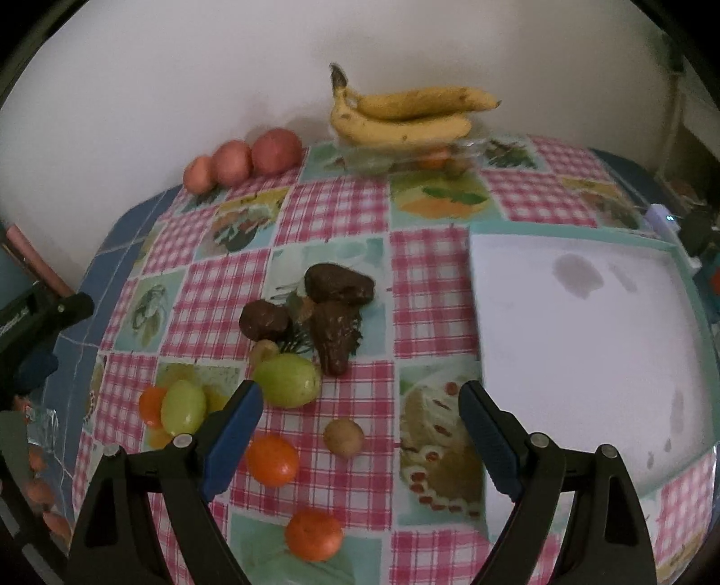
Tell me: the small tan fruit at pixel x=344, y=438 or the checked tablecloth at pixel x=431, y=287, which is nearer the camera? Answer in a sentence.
The closer one is the small tan fruit.
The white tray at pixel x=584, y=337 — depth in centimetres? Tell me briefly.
Depth: 16.7cm.
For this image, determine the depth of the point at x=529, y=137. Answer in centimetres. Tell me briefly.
Maybe 33.0cm.
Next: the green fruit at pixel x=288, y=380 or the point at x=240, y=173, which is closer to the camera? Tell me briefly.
Closer: the green fruit at pixel x=288, y=380
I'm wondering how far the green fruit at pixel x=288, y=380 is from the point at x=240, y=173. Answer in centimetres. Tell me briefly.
Just about 35.2cm.
